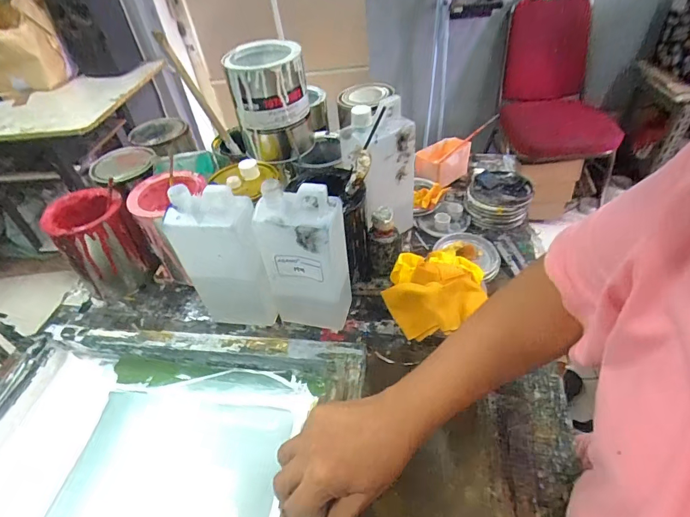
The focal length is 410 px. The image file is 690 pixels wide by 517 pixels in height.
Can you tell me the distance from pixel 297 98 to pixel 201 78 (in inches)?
69.71

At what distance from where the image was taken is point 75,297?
67.4cm

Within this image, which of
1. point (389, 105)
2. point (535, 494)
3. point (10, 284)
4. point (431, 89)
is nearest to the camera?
point (535, 494)

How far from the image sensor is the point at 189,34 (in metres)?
1.907

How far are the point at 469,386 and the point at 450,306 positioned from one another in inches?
5.44

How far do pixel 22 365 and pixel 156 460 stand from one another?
228 millimetres

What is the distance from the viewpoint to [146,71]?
1.835 metres

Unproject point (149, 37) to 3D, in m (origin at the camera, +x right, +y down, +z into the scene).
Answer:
(-0.834, -0.941, 1.759)

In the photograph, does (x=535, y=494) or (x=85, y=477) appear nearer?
(x=535, y=494)

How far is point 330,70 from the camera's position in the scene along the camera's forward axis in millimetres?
2144

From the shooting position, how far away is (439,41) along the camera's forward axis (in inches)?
85.09

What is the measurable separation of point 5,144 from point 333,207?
1595 mm

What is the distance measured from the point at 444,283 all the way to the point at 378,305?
0.130m

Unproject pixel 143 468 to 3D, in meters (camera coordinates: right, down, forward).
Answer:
(-0.231, 0.241, 0.473)

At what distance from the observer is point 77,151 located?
1485 mm

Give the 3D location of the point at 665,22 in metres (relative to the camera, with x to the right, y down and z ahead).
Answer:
(1.321, -0.974, 1.702)

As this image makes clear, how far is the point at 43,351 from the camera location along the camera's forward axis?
55.4 cm

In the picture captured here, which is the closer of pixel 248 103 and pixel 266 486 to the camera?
pixel 266 486

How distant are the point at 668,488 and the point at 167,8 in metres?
2.201

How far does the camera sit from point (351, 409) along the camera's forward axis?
384mm

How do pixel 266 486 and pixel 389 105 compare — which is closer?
pixel 266 486

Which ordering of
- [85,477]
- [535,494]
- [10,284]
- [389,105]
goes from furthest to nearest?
[10,284]
[389,105]
[85,477]
[535,494]

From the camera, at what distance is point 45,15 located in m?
1.559
